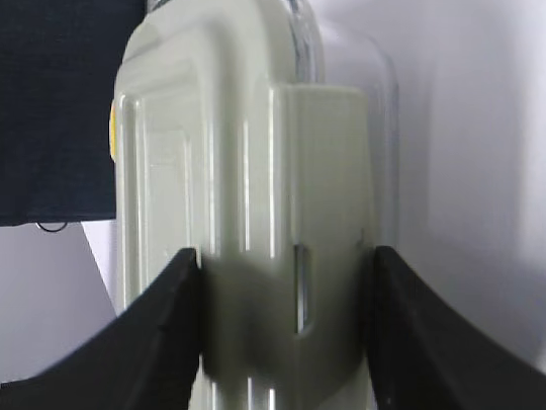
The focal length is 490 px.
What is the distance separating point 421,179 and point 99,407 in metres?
0.094

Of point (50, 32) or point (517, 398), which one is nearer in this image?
point (517, 398)

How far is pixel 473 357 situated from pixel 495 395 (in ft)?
0.034

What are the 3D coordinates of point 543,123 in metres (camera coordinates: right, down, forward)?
(0.055, -0.017, 0.099)

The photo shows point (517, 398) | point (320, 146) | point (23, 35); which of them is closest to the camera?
point (517, 398)

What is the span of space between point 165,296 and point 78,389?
0.028m

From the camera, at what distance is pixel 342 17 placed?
15.3 cm

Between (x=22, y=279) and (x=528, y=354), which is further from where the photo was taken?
(x=22, y=279)

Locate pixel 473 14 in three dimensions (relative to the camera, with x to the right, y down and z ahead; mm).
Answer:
(46, -44, 111)

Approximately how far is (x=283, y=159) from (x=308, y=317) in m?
0.030

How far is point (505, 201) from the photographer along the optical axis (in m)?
0.108

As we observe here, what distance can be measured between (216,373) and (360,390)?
0.099 feet

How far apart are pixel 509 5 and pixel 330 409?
9.1cm

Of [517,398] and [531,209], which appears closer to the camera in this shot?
[517,398]

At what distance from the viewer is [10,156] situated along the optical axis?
36.5 cm

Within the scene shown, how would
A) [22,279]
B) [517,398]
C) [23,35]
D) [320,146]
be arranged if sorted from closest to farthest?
[517,398], [320,146], [23,35], [22,279]

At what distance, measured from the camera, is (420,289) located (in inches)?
3.79

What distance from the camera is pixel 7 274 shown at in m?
0.971

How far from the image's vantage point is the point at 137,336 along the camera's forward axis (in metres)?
0.084

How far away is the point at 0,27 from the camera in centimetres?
33.7

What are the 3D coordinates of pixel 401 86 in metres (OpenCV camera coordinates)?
(0.035, -0.032, 0.133)

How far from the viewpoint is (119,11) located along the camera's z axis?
0.368 m

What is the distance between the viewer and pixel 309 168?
0.090 metres
